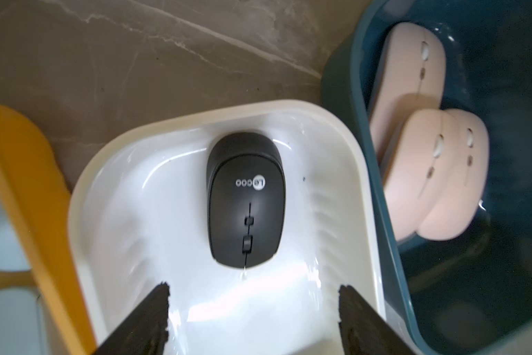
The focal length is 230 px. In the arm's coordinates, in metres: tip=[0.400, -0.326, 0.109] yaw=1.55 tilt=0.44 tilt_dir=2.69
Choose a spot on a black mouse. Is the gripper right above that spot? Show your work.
Black mouse: at (245, 167)
Going straight down, the gripper lands at: (230, 235)
Offset right in the picture ≈ 0.010 m
Offset up in the picture ≈ 0.046 m
Picture right, in the arm's axes = (cos(yaw), sin(yaw)) = (cos(1.55), sin(1.55)) = (0.021, 1.000)
Picture up, in the arm's axes = (-sin(yaw), cos(yaw)) = (-1.000, 0.021)
Move = offset right * picture right + offset up * picture up = 0.010 * (0.021, 1.000) + 0.046 * (-1.000, 0.021) = (-0.046, 0.011) m
Target = tip + move = (0.400, -0.326) + (-0.046, 0.011) = (0.354, -0.315) m
Distance to move = sqrt((-0.046)^2 + 0.011^2) = 0.047 m
Lined up (within 0.02 m)? 0.047 >= 0.02, so no
